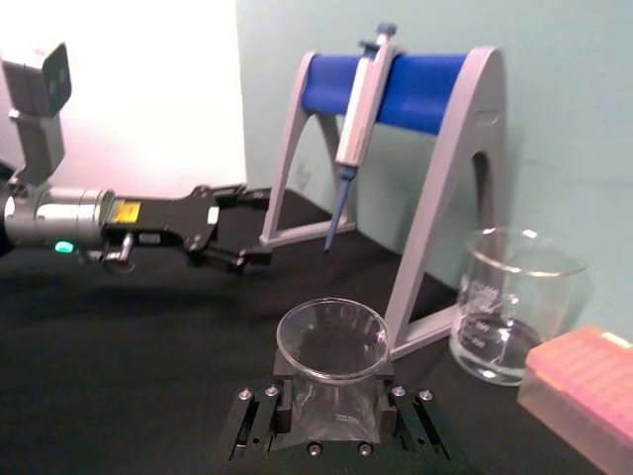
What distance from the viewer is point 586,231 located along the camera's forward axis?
344mm

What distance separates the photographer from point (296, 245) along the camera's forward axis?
595 mm

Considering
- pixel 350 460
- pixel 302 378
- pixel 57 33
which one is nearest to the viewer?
pixel 350 460

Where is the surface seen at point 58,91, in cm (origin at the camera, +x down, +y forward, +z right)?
(-10.2, 26.9, -17.8)

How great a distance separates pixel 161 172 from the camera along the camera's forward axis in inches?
40.33

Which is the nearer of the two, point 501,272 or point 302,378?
point 302,378

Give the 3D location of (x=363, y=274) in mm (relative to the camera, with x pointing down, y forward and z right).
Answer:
(49, 521, 66)

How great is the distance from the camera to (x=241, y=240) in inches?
24.00

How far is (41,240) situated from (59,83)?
0.456ft

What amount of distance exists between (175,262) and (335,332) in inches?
16.70

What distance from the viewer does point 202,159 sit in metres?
1.056

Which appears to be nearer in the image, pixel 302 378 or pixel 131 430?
pixel 302 378

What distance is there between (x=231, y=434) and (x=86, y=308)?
39.3cm

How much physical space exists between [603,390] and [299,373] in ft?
0.841

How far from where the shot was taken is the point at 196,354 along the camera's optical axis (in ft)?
1.219

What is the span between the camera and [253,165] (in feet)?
3.478

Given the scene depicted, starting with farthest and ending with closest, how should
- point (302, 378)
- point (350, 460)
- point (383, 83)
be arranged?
point (383, 83) → point (302, 378) → point (350, 460)

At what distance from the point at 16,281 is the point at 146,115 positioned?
0.587 meters

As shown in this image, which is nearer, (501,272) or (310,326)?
(310,326)

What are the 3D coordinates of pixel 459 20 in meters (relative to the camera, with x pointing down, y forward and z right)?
(-0.234, 0.415, 0.157)

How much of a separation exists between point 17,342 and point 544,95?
1.833 feet

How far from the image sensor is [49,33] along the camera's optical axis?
81.7 centimetres

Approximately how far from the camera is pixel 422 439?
0.394 feet
